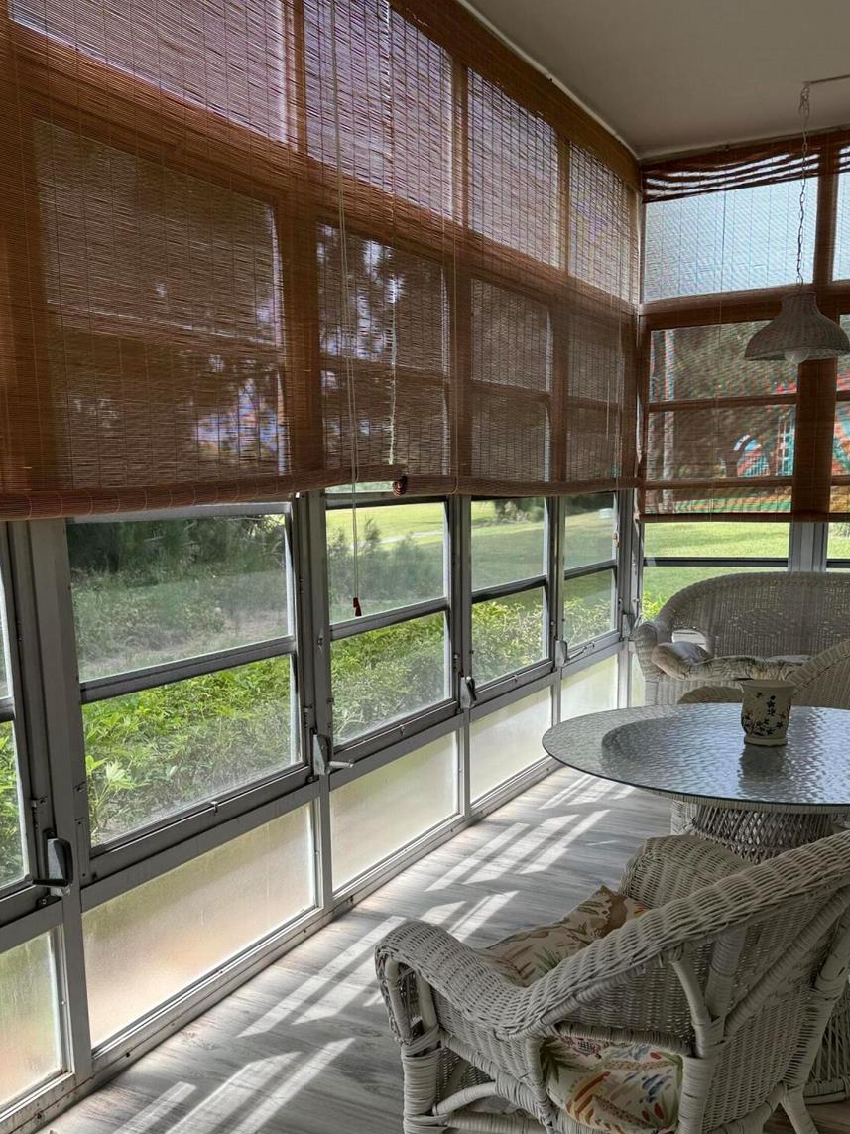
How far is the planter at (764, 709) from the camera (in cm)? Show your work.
Endpoints: (767, 680), (767, 747)
Physical span ≈ 14.5 cm
Span in the image = 747 - 680 = 67 px
Focal length ≈ 1060 px
Depth = focal length * physical span / span in the image = 1060 * 14.5 / 67 = 229.4 cm
